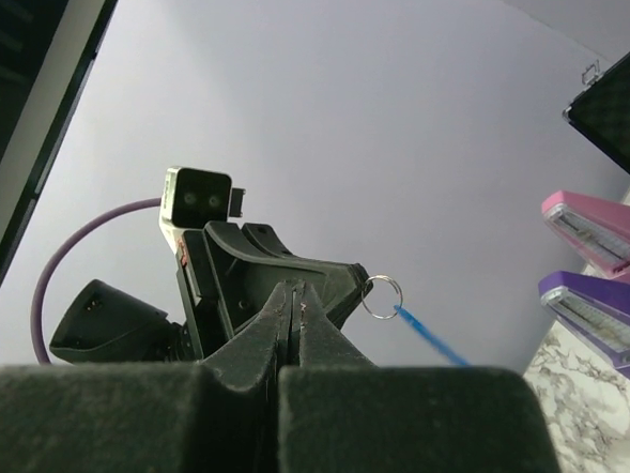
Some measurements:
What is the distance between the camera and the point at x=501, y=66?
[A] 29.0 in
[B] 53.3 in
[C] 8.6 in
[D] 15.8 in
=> A
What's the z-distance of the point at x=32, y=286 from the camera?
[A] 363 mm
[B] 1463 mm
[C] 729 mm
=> C
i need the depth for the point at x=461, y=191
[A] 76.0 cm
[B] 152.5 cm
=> A
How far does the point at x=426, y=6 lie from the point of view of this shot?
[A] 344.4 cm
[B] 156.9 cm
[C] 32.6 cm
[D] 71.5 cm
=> D
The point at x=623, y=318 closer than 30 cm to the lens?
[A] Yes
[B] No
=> B
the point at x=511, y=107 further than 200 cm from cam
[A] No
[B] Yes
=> A
